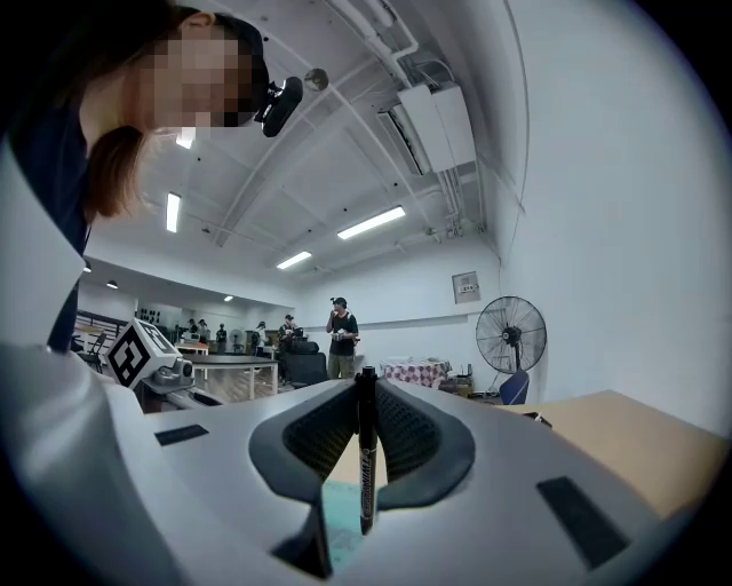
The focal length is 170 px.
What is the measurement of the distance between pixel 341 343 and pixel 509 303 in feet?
7.384

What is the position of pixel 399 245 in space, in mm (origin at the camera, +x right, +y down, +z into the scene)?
(683, -999, 3423)

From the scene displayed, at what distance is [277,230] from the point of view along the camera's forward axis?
358.0 centimetres

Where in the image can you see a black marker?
(367, 448)

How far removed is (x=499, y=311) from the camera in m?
1.581

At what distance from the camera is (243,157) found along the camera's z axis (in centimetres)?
179.9

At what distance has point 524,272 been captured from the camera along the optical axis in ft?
4.785

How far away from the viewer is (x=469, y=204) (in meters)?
2.470

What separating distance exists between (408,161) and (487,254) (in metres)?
2.198

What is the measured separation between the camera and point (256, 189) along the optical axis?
240.2 cm

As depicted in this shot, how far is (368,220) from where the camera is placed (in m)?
2.466

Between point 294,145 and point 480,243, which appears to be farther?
point 480,243

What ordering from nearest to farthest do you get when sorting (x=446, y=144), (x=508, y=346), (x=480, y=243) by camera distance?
(x=446, y=144) → (x=508, y=346) → (x=480, y=243)

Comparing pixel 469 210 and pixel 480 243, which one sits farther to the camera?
pixel 480 243

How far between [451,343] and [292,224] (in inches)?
156.84

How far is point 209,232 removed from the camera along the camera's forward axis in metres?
3.332

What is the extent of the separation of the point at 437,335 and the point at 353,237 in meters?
2.671

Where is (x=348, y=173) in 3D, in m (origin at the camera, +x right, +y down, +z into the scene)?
(-0.271, -1.818, 2.281)
